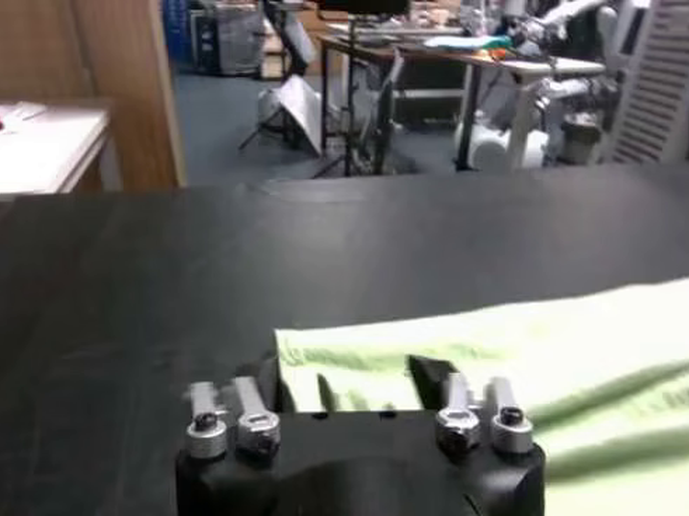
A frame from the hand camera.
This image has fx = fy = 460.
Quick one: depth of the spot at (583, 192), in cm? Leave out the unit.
57.8
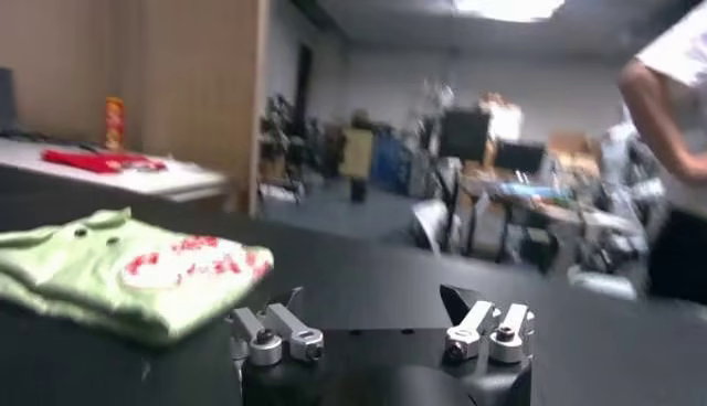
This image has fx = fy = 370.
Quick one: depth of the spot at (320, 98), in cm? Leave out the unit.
715.6
